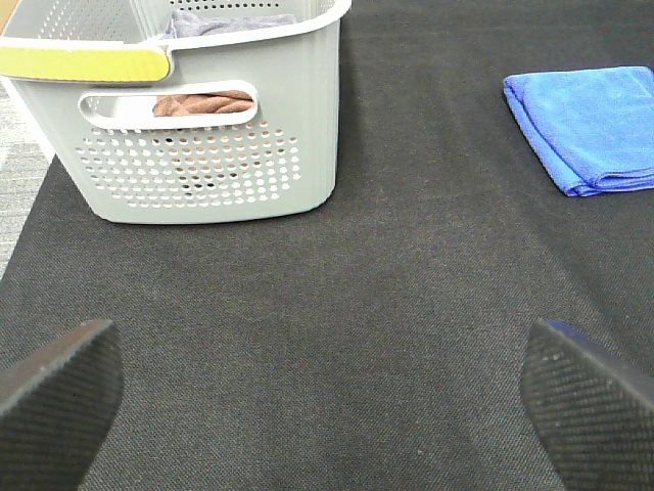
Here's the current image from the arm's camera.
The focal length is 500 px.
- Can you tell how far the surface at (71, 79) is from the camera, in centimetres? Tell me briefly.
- In camera coordinates, the surface at (71, 79) has a depth of 32.0 centimetres.
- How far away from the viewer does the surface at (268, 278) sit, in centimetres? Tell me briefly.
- Seen from the camera, the surface at (268, 278) lies at a depth of 42.1 centimetres.
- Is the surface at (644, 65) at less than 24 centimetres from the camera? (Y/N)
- N
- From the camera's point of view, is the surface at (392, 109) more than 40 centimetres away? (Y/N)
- Y
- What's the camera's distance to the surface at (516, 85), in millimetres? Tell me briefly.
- Looking through the camera, the surface at (516, 85) is about 548 millimetres away.
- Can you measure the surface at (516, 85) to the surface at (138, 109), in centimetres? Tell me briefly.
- Measured in 3D, the distance from the surface at (516, 85) to the surface at (138, 109) is 39.7 centimetres.
